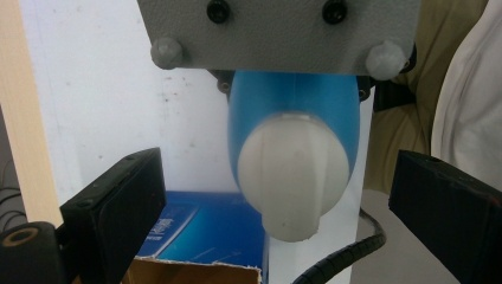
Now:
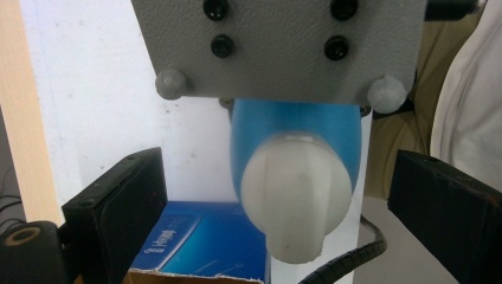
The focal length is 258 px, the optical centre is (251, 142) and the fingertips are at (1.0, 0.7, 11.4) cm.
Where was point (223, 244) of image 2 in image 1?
[220, 232]
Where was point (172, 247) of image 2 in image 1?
[169, 235]
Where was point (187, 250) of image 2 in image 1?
[185, 238]
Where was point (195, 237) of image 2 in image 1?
[193, 225]
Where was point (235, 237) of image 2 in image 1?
[233, 226]
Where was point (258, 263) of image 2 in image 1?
[256, 251]
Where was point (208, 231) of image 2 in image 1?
[206, 220]
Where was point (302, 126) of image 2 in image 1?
[299, 105]
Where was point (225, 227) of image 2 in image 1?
[223, 217]
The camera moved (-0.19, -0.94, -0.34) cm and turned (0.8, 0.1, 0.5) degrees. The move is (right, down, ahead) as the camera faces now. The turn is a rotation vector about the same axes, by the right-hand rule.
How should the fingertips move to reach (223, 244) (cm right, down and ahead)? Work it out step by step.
Match in image 1: (220, 232)
Lens distortion: small
With the camera's turn undone = (220, 232) rotated by (-0.8, -0.1, -0.5) degrees = (220, 236)
Shift in y = 236 - 244 = -8 px, too small to triangulate
Estimated depth ~ 29.8 cm
Right of the camera = (x - centre x) * depth / focal length = (223 - 251) * 29.8 / 258 = -3.2 cm
Down from the camera = (y - centre y) * depth / focal length = (244 - 142) * 29.8 / 258 = 11.8 cm
Offset = (right, down, depth) - fingertips = (-3.2, 11.8, 29.8) - (1.0, 0.7, 11.4) = (-4.2, 11.1, 18.4) cm
Is that point where the fingertips would close? no
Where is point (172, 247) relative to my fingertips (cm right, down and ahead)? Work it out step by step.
Match in image 1: (169, 235)
Lens distortion: small
With the camera's turn undone = (169, 235) rotated by (-0.8, -0.1, -0.5) degrees = (169, 240)
Shift in y = 240 - 247 = -7 px, too small to triangulate
Estimated depth ~ 29.3 cm
Right of the camera ~ -9.0 cm
Down from the camera ~ 12.1 cm
Offset = (right, down, depth) - fingertips = (-9.0, 12.1, 29.3) - (1.0, 0.7, 11.4) = (-10.0, 11.4, 17.9) cm
Is that point where the fingertips would close? no
